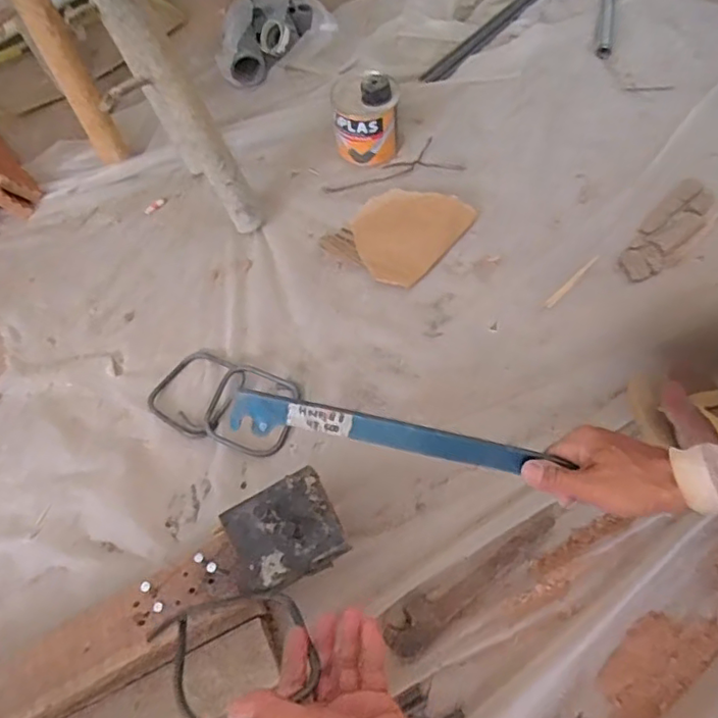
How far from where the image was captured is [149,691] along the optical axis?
0.537 m

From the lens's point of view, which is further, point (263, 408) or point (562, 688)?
point (562, 688)

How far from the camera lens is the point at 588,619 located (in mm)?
562

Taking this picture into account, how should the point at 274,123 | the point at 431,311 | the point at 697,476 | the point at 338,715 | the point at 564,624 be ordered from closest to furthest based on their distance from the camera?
1. the point at 338,715
2. the point at 697,476
3. the point at 564,624
4. the point at 431,311
5. the point at 274,123

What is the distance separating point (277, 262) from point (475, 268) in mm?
265

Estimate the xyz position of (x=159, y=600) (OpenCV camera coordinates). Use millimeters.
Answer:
(-171, 208, 518)

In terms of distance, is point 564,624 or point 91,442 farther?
point 91,442

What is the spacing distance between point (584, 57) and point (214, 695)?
1014 mm

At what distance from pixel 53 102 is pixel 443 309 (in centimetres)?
75.5

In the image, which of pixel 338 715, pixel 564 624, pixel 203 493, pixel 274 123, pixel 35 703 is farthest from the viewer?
pixel 274 123

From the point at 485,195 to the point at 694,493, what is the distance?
0.511m

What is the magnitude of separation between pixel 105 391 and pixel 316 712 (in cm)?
48.1

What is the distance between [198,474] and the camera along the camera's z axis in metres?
0.665

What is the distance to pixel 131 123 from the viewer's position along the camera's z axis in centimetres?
86.8

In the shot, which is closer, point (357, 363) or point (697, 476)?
point (697, 476)

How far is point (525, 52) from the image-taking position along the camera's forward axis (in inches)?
37.44

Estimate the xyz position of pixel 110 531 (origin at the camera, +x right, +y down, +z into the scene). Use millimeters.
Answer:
(-264, 184, 641)

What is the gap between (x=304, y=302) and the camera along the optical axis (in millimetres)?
758

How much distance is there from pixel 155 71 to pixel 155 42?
0.030m

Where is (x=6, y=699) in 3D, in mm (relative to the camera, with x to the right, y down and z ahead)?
(-283, 274, 489)

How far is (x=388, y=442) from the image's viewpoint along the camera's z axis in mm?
475

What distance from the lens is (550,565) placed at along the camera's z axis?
585 mm

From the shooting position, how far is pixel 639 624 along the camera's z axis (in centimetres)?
55.6
